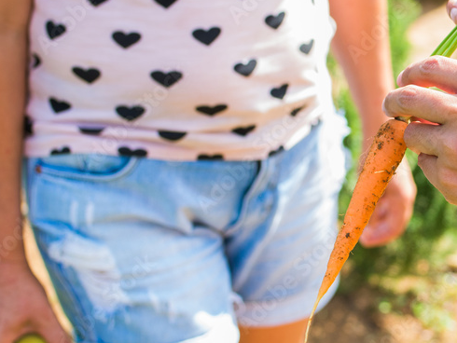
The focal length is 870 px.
Going straight from the orange carrot near (365, 197) to pixel (11, 311) covers 0.27 m.
Measured from the camera, the orange carrot is 0.67 m away.
From the viewpoint of this photo, pixel (313, 212) is 0.72 m away.
The Euclidean distance from pixel (169, 333) to pixel (313, 212) measures 0.17 m.
Relative to the camera, pixel (11, 311) sits at a depth of 0.63 m.
